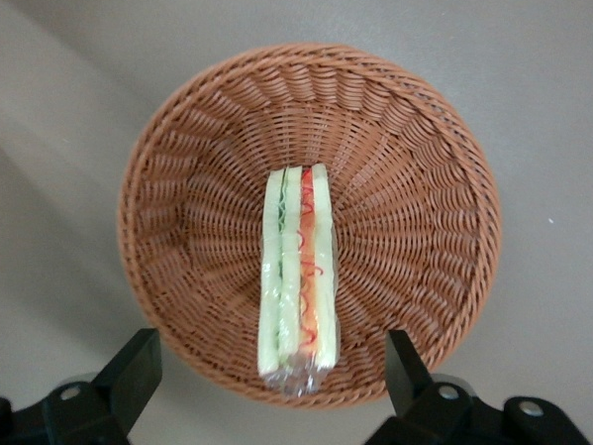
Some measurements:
Input: Answer right or left: which side of the round reddish-brown wicker basket near 411,217 is the gripper on in the image?
Output: left
Input: The sandwich: which way does the round reddish-brown wicker basket near 411,217 have to move to get there, right or left?
Output: left
